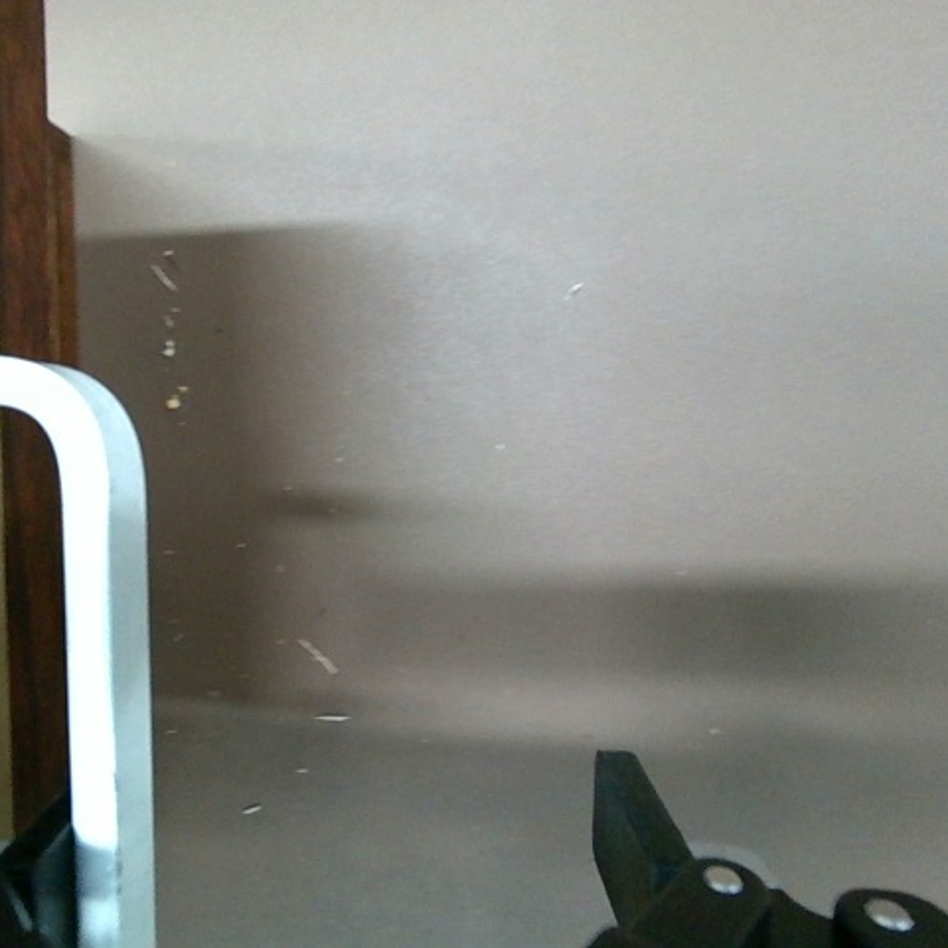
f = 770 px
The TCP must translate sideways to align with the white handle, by 38 millimetres to the left.
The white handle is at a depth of 112 millimetres.
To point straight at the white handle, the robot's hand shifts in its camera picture up.
